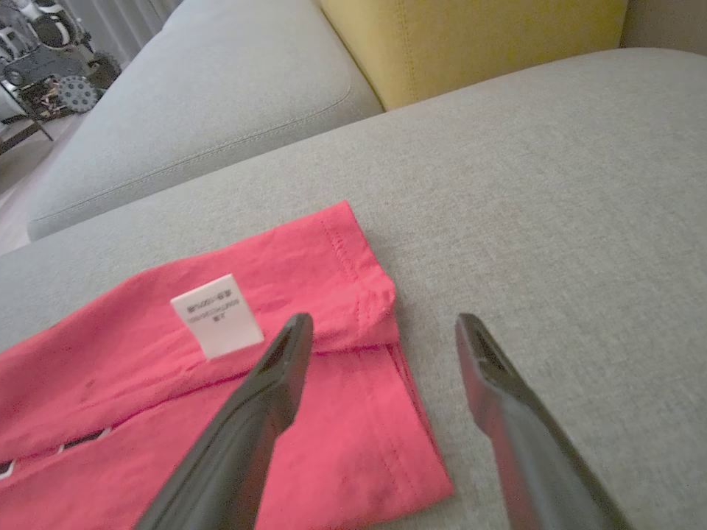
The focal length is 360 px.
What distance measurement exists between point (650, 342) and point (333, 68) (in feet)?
1.88

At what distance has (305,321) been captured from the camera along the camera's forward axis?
103 mm

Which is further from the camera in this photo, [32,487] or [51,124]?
[51,124]

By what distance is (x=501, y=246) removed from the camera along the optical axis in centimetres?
18.7

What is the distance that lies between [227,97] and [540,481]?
1.996 ft

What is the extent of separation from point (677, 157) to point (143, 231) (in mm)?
377

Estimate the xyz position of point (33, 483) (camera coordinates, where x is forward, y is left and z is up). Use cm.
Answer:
(16.0, 14.5, -9.9)

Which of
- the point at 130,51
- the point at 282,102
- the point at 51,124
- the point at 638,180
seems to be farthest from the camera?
the point at 130,51

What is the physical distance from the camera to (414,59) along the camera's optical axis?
0.44 m

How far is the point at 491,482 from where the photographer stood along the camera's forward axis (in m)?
0.12

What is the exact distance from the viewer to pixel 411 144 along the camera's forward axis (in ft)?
0.94

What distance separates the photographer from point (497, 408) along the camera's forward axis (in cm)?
7.5

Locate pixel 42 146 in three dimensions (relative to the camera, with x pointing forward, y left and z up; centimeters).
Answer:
(214.0, 173.2, 66.1)

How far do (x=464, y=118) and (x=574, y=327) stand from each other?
209mm

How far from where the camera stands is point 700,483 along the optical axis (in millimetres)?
102

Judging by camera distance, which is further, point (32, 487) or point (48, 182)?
point (48, 182)

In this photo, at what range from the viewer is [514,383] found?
0.08 metres

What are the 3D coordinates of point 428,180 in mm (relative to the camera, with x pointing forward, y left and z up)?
(242, -50, 56)

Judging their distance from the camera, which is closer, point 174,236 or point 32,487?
point 32,487

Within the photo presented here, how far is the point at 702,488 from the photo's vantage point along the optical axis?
0.332 feet

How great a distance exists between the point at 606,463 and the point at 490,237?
0.381 feet

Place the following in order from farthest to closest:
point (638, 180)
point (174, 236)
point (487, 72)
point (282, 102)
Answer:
point (282, 102) → point (487, 72) → point (174, 236) → point (638, 180)

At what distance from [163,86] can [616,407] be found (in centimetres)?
76.6
